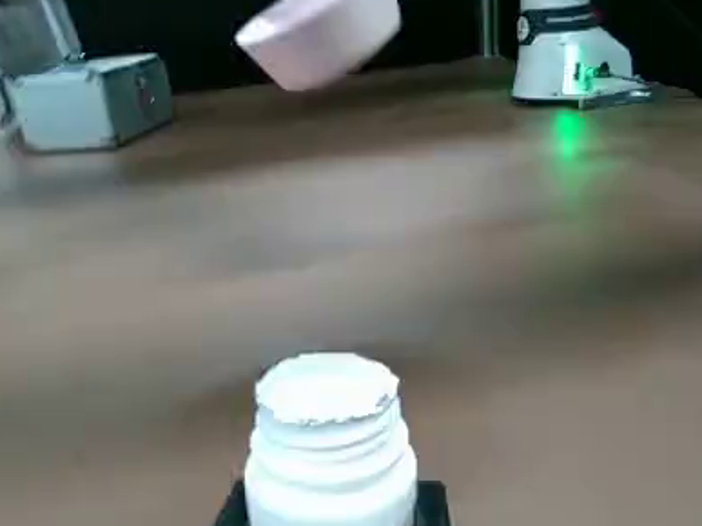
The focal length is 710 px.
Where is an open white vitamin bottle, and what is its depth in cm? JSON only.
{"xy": [331, 516], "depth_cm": 12.2}
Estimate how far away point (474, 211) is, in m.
0.691
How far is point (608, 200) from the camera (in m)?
0.685
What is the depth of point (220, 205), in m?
0.779
